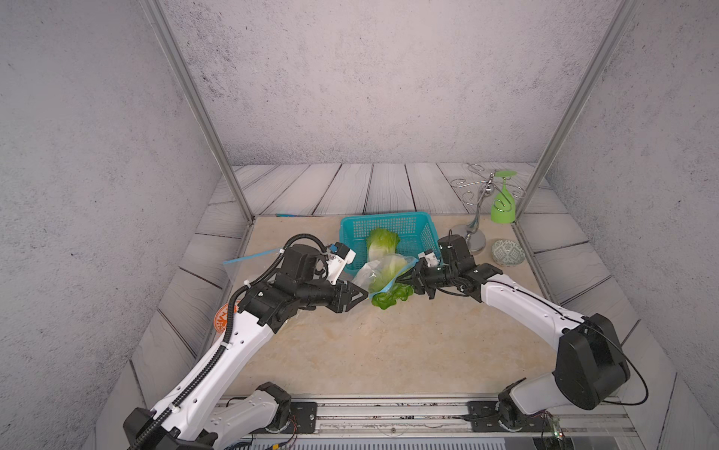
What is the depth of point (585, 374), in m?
0.423
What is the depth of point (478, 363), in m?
0.842
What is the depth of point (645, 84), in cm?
68.7
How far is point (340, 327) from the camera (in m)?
0.916
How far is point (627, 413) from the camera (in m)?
0.751
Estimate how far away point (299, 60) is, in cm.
82.3
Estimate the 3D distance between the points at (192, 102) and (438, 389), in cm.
112.3
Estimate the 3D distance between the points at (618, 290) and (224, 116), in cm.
128.8
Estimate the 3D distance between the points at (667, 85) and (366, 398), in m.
1.055
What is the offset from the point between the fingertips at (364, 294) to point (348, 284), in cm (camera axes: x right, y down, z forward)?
-3.5, -3.5, -6.7
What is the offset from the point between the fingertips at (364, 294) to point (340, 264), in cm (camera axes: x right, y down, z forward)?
-5.3, -7.9, -5.9
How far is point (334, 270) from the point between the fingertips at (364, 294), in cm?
11.2
